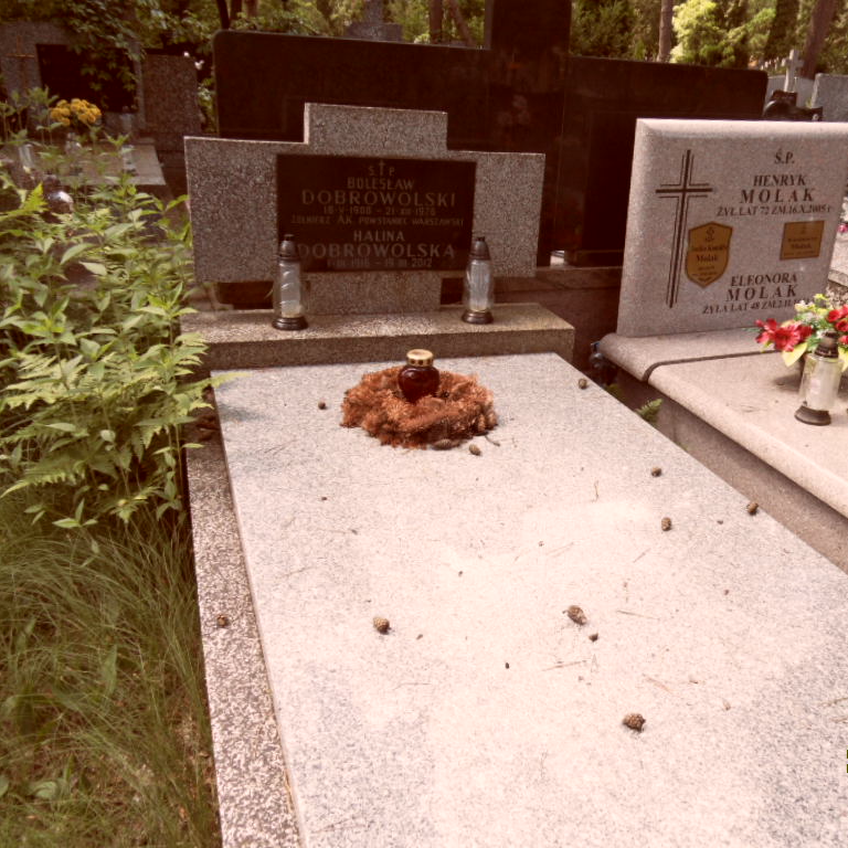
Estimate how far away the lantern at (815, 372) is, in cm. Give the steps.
Endpoints: (830, 331), (812, 425)
Actual size ≈ 24.1 cm
Size in pixels = √((830 − 812)² + (425 − 331)²) = 96 px
Focal length ≈ 780 px
Depth = focal length × actual size ÷ size in pixels = 780 × 24.1 ÷ 96 = 195.8 cm
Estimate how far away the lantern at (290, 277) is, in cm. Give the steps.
Endpoints: (290, 235), (290, 331)
Actual size ≈ 25.5 cm
Size in pixels = 331 − 235 = 96 px
Depth = focal length × actual size ÷ size in pixels = 780 × 25.5 ÷ 96 = 207.2 cm
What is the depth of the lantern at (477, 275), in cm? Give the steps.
Endpoints: (477, 236), (477, 325)
Actual size ≈ 25.9 cm
Size in pixels = 325 − 236 = 89 px
Depth = focal length × actual size ÷ size in pixels = 780 × 25.9 ÷ 89 = 227.0 cm
